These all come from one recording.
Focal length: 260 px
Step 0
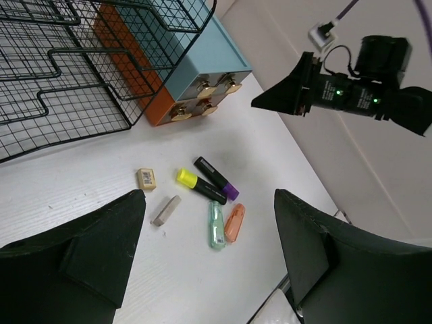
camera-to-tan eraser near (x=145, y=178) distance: 40 cm
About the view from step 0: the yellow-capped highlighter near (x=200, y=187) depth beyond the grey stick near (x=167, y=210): 7 cm
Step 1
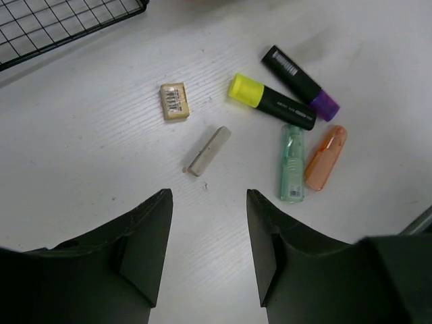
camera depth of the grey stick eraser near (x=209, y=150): 25 cm
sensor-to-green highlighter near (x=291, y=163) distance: 29 cm
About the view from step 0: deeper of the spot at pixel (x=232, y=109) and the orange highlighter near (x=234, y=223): The spot at pixel (x=232, y=109)
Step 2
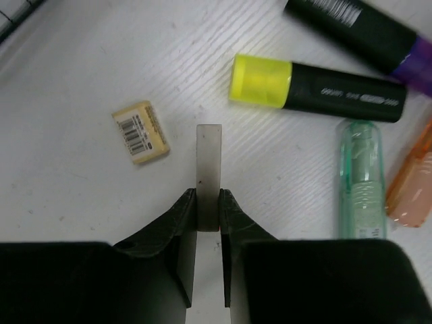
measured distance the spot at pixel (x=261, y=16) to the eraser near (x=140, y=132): 10 cm
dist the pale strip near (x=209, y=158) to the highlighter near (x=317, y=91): 7 cm
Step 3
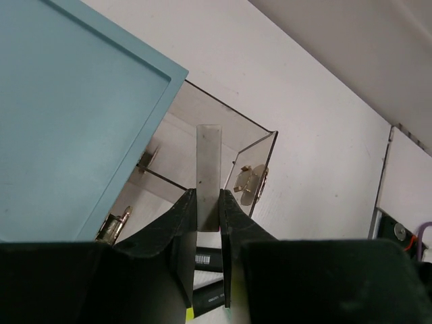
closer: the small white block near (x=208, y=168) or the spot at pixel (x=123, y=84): The small white block near (x=208, y=168)
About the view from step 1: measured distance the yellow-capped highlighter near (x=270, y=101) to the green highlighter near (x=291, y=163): 7 cm
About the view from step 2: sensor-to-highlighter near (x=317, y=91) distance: 15 cm
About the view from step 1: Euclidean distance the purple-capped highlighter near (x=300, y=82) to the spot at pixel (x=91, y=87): 22 cm
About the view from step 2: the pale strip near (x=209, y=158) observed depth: 13 cm
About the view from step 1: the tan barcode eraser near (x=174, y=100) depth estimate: 25 cm
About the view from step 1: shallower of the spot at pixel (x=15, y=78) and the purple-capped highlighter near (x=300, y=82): The spot at pixel (x=15, y=78)
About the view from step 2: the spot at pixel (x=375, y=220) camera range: 16 cm
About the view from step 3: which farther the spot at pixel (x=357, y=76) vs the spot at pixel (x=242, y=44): The spot at pixel (x=357, y=76)
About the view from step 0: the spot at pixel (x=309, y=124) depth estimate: 79 cm
